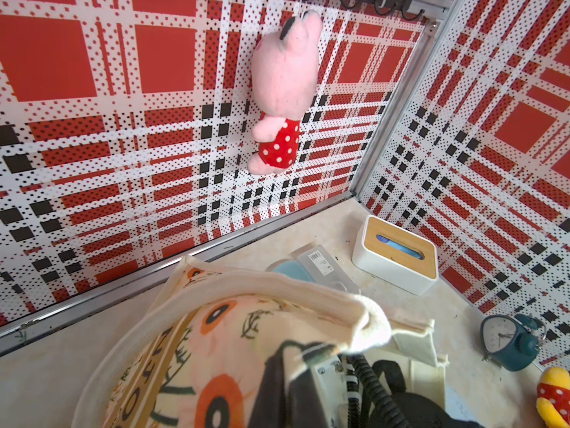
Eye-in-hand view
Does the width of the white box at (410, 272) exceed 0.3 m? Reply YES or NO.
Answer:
NO.
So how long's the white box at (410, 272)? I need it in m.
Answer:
0.191
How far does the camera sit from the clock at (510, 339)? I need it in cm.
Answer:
50.9
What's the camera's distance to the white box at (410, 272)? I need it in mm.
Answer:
578
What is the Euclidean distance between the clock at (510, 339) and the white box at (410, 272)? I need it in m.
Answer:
0.204
